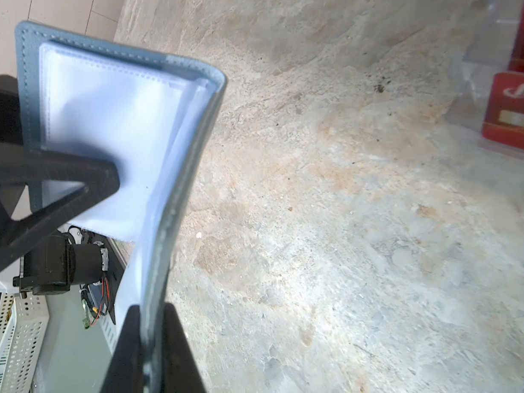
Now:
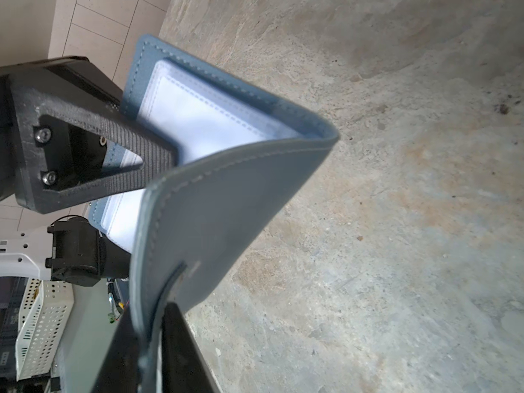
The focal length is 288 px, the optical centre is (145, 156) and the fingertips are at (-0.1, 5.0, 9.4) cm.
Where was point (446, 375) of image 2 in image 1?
[359, 311]
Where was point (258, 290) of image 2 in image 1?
[215, 270]
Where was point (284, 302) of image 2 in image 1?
[237, 276]
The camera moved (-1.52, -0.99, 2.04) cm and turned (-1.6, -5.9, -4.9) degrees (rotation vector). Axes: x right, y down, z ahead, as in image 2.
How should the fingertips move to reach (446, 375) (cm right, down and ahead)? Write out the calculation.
Same point in image 1: (359, 311)
Lens distortion: small
With the camera's turn undone = (359, 311) rotated by (1.6, 5.9, 4.9) degrees = (390, 333)
Shift in x = 390 − 446 = -56 px
Pixels from centre = 390 − 145 = 245 px
Depth = (focal length × move right − pixels from centre × move ahead) ÷ shift = (288 × (-1.52) − 245 × 2.04) ÷ (-56) = (-437.76 − 499.8) ÷ (-56) = -937.56 ÷ (-56) = 16.7 cm
Right of the camera ≈ 17.6 cm
Down from the camera ≈ 11.8 cm
From the fingertips = (right, down, depth) − fingertips = (17.6, 11.8, 16.7) − (-0.1, 5.0, 9.4) = (17.7, 6.8, 7.3) cm
Between the fingers? no
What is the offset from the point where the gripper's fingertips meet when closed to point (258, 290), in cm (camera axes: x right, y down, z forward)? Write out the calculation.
Same point in image 1: (215, 270)
Lens distortion: small
With the camera's turn undone = (215, 270) rotated by (1.6, 5.9, 4.9) degrees = (236, 271)
Shift in x = 236 − 258 = -22 px
Pixels from centre = 236 − 145 = 91 px
Depth = (focal length × move right − pixels from centre × move ahead) ÷ shift = (288 × (-1.52) − 91 × 2.04) ÷ (-22) = (-437.76 − 185.64) ÷ (-22) = -623.4 ÷ (-22) = 28.3 cm
Right of the camera ≈ 11.2 cm
Down from the camera ≈ 12.4 cm
From the fingertips = (right, down, depth) − fingertips = (11.2, 12.4, 28.3) − (-0.1, 5.0, 9.4) = (11.3, 7.4, 18.9) cm
Between the fingers? no
